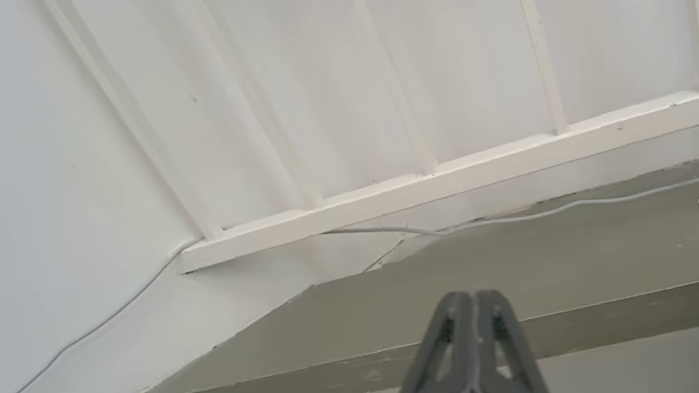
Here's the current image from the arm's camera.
Q1. Quick check: how far is the surface at [101, 199] from the surface at [306, 335]?
A1. 0.38 m

Q2. I'd like the distance from the camera to the surface at [409, 235].
A2. 1.10 m

Q3. Say the depth of the surface at [676, 166].
A3. 0.88 m

Q4. Could you estimate how far the surface at [417, 243] is from the camera?
A4. 1.07 m

Q5. What is the Euclidean distance between the surface at [409, 235] and the surface at [417, 243]?
A5. 0.04 m

Q6. In three-dimensional space, how far apart are the surface at [676, 166] and the surface at [501, 10]?
A6. 0.40 m

